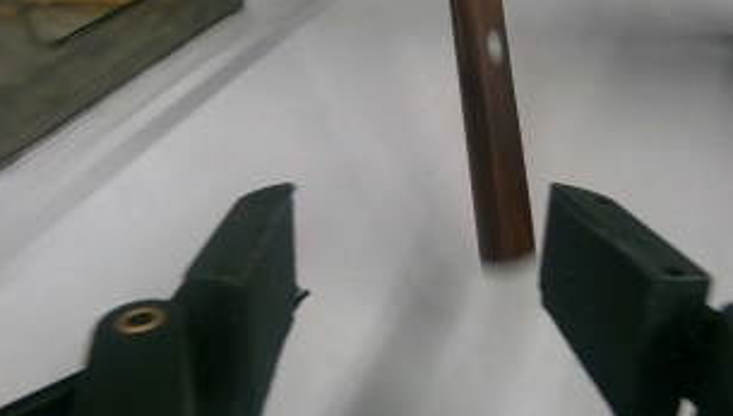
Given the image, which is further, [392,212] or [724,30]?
[724,30]

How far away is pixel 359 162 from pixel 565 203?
0.118 meters

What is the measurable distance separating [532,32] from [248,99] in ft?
0.537

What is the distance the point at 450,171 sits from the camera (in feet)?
0.670

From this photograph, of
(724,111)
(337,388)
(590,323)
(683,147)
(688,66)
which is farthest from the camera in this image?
(688,66)

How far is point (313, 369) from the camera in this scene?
14.7cm

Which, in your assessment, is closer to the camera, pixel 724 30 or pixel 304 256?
pixel 304 256

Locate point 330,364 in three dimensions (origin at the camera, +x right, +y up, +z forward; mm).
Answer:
(-10, -44, 148)

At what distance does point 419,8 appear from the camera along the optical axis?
0.285m

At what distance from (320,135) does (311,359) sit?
9.3 cm

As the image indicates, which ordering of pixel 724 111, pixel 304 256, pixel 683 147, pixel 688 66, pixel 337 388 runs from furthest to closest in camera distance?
pixel 688 66, pixel 724 111, pixel 683 147, pixel 304 256, pixel 337 388

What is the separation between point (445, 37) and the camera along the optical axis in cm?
26.8

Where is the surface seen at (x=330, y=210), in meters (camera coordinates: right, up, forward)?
(-0.013, -0.001, 0.184)

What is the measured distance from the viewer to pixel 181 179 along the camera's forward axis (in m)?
0.185

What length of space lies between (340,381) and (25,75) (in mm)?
139

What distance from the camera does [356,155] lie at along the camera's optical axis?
0.204 m

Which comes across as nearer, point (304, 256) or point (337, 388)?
point (337, 388)

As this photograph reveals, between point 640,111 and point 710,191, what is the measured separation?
52 millimetres

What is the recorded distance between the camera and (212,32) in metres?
0.244

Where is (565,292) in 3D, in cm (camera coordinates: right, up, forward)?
(3.4, -1.4, 9.0)

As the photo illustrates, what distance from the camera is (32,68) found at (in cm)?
16.9

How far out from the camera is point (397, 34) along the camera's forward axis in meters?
0.265
